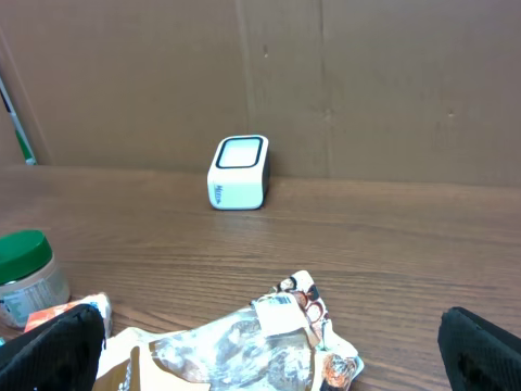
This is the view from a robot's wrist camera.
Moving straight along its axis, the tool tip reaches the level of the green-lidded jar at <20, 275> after 20.6 centimetres.
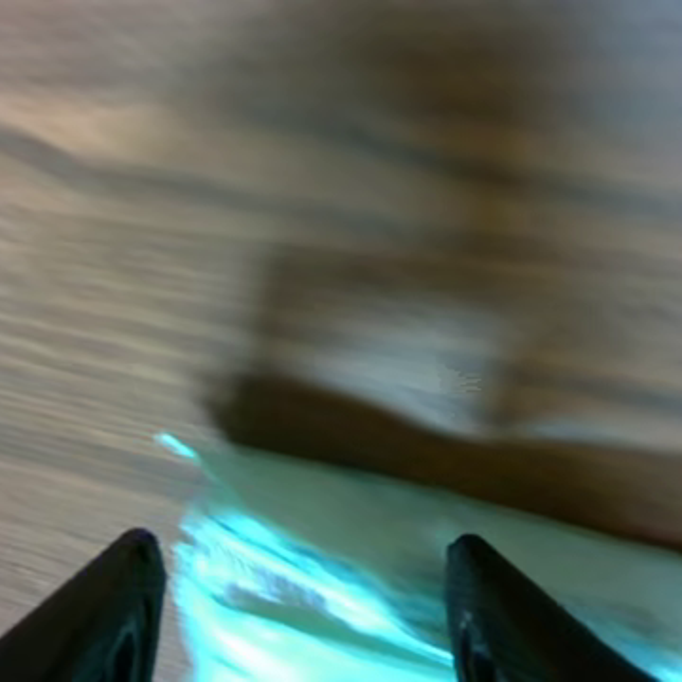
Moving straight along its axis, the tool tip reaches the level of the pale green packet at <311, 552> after 1.7 centimetres.
